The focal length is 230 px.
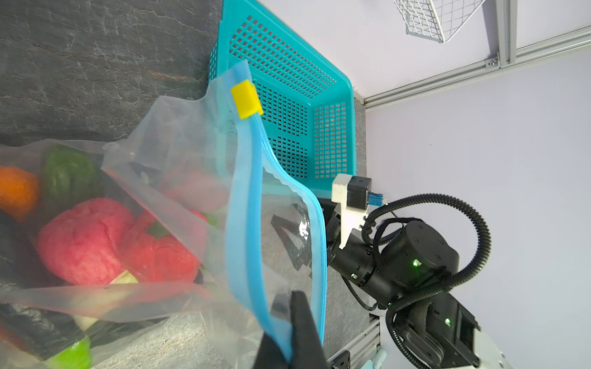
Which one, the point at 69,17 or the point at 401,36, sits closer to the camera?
the point at 69,17

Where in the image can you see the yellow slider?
(245,99)

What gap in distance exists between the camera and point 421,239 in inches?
11.34

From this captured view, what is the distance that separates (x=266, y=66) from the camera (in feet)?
1.439

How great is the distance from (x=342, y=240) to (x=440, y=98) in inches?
26.36

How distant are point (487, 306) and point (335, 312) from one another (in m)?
0.404

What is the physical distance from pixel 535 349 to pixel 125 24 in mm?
1025

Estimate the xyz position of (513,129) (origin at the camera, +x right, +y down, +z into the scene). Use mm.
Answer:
(578, -138, 644)

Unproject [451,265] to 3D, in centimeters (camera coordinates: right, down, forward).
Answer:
(17.7, 8.6, 27.8)

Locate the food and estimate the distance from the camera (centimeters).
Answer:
(86,247), 18.9 centimeters

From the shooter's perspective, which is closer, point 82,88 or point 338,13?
point 82,88

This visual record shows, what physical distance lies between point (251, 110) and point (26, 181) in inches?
10.07

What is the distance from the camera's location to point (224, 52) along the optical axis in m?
0.288

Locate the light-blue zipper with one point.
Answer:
(247,193)

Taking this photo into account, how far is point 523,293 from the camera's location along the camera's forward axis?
2.016 feet

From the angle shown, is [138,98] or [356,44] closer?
[138,98]

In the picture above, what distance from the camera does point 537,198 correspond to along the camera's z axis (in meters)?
0.608

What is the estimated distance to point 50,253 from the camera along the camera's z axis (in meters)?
0.185

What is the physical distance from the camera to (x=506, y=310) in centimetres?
63.2

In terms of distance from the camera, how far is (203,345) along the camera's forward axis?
0.356 metres
